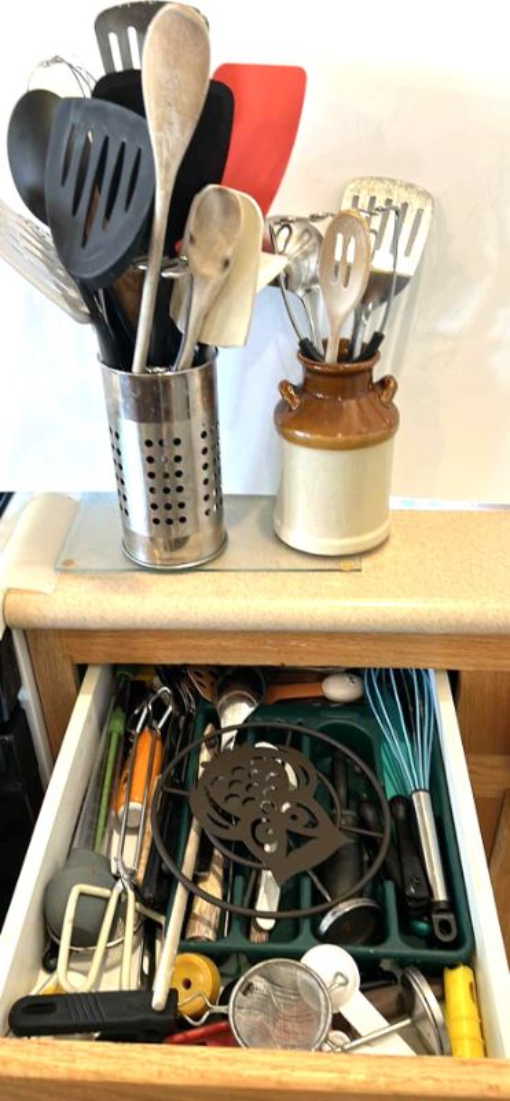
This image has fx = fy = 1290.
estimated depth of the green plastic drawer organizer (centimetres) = 110
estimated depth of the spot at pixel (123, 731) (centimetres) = 128
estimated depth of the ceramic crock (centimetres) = 118
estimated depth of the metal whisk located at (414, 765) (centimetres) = 124
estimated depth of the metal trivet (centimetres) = 111
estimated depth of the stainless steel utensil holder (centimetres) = 117
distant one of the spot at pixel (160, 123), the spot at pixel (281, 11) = spot at pixel (281, 11)
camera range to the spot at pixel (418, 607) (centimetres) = 121
